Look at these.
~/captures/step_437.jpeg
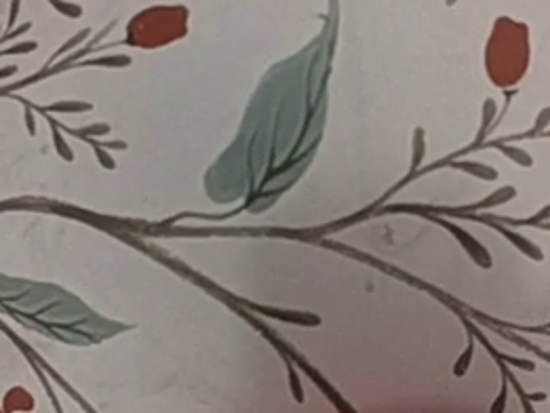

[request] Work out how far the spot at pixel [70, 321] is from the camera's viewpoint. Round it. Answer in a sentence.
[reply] It's 10 cm away.
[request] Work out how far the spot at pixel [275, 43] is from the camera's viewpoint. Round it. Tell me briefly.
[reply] 10 cm, roughly.
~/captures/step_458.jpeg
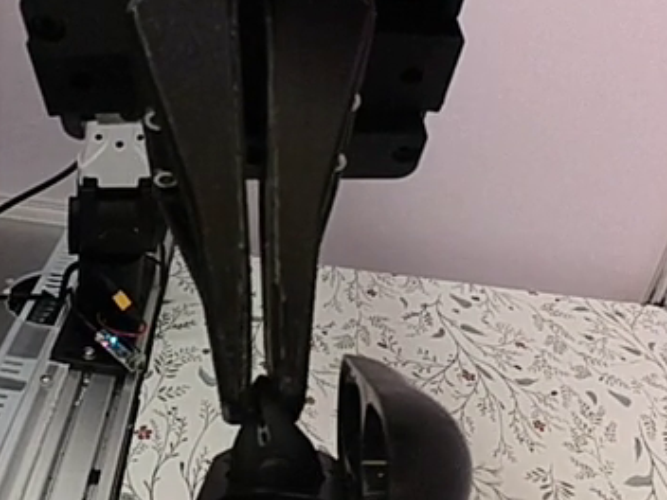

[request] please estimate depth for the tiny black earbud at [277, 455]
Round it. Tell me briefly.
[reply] 10 cm or so.
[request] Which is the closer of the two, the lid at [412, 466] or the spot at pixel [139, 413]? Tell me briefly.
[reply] The lid at [412, 466], it seems.
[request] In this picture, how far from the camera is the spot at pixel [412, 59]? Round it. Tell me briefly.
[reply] 15 cm, roughly.
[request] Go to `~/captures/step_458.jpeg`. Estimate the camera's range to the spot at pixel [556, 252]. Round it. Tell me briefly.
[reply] About 89 cm from the camera.
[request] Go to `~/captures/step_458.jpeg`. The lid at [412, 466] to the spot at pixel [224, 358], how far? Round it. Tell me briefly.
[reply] About 3 cm, straight-line.
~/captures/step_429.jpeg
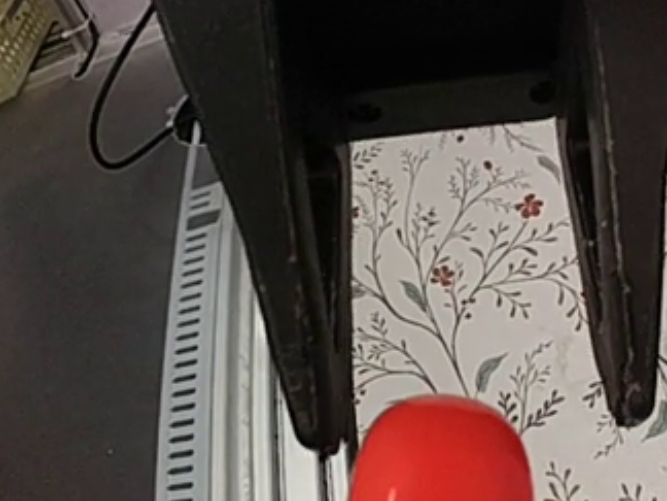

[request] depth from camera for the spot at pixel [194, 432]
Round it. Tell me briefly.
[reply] Close to 44 cm.
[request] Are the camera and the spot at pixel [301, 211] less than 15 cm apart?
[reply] Yes
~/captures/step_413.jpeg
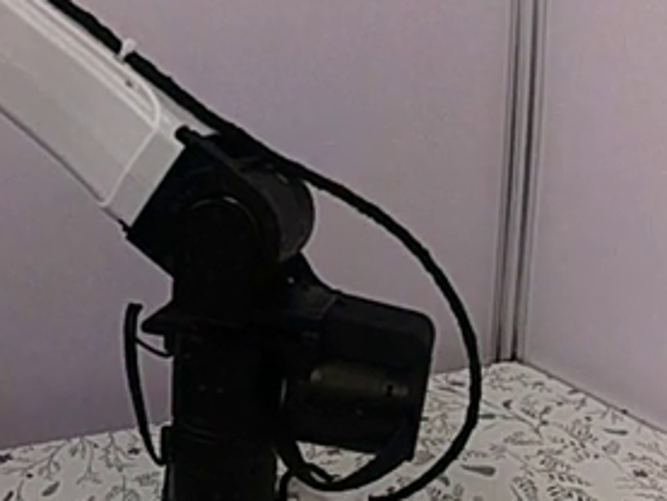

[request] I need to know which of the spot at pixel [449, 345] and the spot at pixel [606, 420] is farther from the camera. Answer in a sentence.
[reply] The farther one is the spot at pixel [449, 345].
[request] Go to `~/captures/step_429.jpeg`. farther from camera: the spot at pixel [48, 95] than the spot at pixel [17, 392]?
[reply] Yes
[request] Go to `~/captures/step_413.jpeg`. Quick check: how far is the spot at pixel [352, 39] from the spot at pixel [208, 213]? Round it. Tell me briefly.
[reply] roughly 56 cm
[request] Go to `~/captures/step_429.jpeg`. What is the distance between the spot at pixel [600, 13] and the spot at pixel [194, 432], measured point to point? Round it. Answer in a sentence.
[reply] They're about 40 cm apart.
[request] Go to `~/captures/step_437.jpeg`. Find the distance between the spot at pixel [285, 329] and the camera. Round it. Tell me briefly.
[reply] Close to 10 cm.
